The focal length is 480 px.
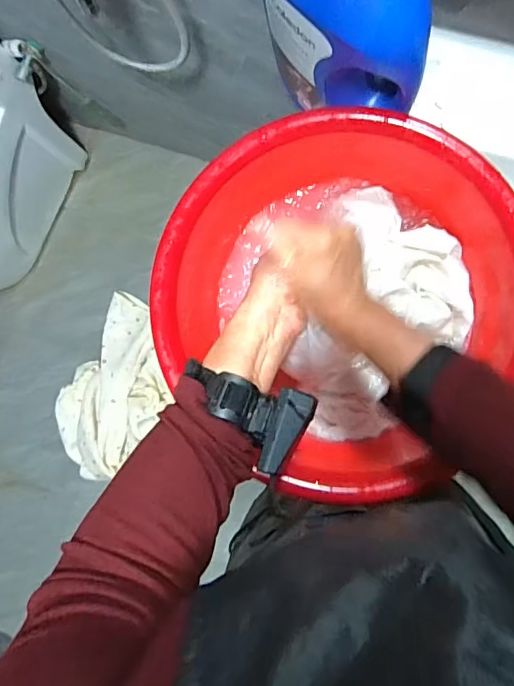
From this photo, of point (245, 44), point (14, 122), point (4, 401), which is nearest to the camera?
point (245, 44)

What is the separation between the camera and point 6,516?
151.3 centimetres

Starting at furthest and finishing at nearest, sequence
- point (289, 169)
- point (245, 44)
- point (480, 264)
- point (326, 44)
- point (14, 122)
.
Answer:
1. point (14, 122)
2. point (245, 44)
3. point (289, 169)
4. point (480, 264)
5. point (326, 44)

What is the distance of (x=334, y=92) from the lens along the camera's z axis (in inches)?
18.32

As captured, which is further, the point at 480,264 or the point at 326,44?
the point at 480,264

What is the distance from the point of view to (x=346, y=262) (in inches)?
15.60

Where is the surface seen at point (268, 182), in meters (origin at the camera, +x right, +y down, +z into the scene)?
(0.014, -0.201, 0.572)

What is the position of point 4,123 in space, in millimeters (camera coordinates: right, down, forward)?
(-588, -518, 1095)

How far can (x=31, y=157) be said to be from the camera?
1230mm

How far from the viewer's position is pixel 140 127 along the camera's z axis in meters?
1.27

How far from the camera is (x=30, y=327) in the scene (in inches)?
60.02

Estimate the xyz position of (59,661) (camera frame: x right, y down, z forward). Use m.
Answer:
(-0.101, 0.161, 0.276)

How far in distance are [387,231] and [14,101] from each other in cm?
100.4

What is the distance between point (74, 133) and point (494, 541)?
154.2 centimetres

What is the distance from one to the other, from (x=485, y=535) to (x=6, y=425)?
5.012 ft

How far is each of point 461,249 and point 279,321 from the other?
10.06 inches

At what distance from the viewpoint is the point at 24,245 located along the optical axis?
1383mm

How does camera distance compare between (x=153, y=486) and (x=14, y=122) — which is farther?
(x=14, y=122)

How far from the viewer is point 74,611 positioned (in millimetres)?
302

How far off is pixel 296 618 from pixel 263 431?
16.4 centimetres

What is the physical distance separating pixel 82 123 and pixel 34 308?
0.59 m

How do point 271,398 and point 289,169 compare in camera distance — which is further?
point 289,169

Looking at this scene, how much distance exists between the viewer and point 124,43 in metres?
0.86
